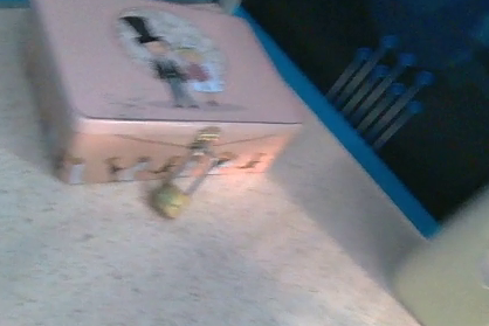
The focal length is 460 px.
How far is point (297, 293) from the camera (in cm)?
46.2
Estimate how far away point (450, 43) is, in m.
0.592
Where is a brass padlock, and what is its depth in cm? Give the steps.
Position in the image: (167, 199)
Edge pixels: (159, 213), (211, 148)
Span in the image = √((211 - 159)² + (213 - 148)²) = 83 px
True span ≈ 8.0 cm
Distance = focal length × true span / span in the image = 460 × 8.0 / 83 = 44.3 cm
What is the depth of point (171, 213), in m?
0.428
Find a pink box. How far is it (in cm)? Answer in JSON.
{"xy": [133, 73], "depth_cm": 40.1}
